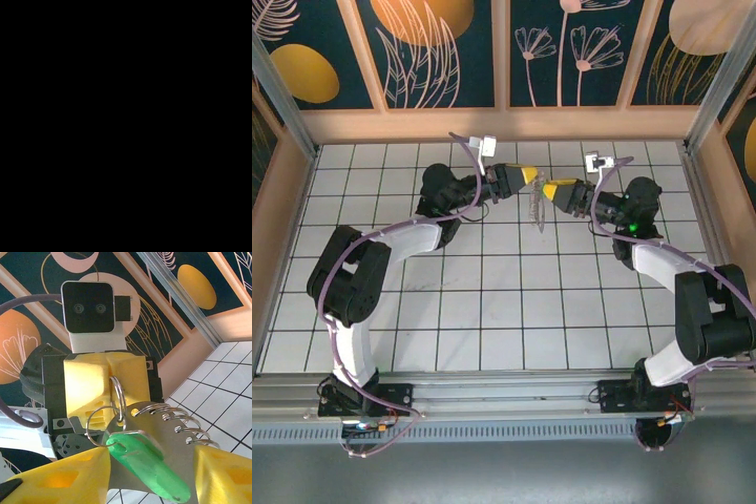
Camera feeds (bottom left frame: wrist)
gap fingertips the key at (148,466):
0.5 cm
